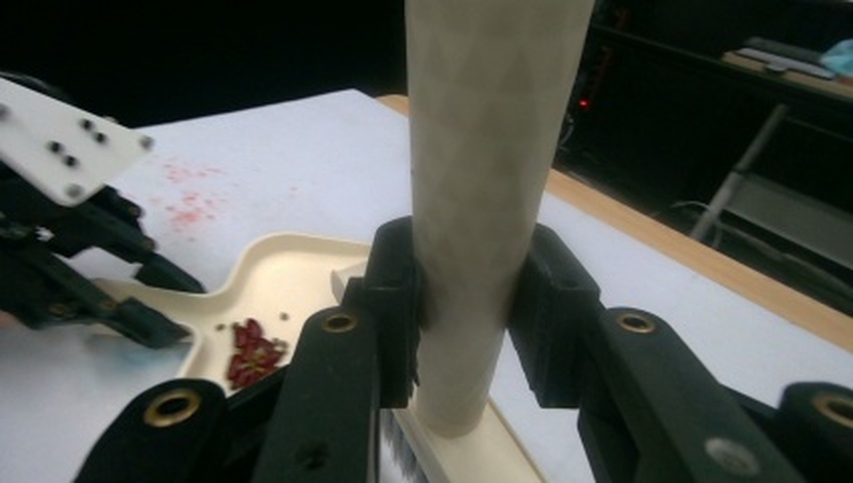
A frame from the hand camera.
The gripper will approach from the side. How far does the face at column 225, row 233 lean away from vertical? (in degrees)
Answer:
approx. 90 deg
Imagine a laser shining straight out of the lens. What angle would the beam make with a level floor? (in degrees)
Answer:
approx. 37 deg
